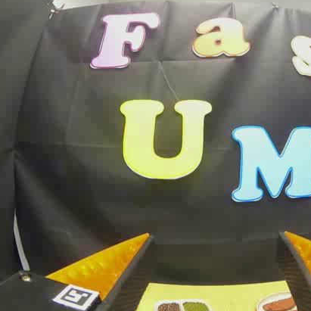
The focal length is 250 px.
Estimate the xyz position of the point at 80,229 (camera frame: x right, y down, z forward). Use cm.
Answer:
(-27.9, 29.9, 82.7)

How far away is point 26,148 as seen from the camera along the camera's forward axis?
0.89 m

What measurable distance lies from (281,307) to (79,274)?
632 mm

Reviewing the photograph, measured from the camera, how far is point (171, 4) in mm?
951

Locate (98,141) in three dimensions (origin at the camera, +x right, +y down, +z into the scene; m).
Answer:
(-0.200, -0.054, 0.852)

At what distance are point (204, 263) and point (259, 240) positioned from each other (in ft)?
0.68

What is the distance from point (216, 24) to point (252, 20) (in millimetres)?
181

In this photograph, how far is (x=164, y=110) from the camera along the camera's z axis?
0.85 m

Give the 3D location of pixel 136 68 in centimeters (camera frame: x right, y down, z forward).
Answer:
(-8.6, -37.4, 89.6)

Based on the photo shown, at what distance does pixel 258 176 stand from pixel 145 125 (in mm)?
428

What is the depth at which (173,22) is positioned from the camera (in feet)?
3.04

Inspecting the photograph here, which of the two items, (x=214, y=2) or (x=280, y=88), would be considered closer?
(x=280, y=88)

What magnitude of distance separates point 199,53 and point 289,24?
485 millimetres

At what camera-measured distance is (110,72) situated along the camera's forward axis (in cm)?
90.4

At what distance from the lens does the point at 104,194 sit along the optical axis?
826 millimetres

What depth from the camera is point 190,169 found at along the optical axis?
798mm

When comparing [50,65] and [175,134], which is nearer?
[175,134]

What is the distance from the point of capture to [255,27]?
0.88 m

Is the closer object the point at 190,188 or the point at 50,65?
the point at 190,188

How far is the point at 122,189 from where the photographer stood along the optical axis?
2.694 ft

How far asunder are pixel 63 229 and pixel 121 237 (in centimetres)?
22.5
